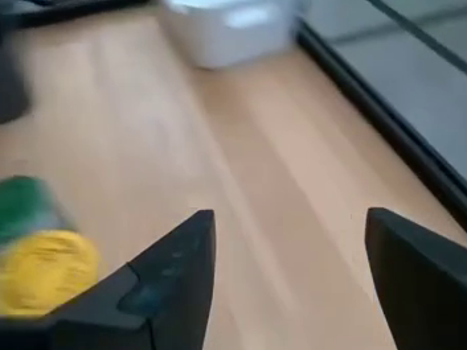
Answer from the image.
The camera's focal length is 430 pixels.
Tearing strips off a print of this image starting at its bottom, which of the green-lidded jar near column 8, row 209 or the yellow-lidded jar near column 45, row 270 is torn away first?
the yellow-lidded jar
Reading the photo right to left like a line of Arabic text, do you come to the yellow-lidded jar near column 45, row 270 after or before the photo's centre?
after
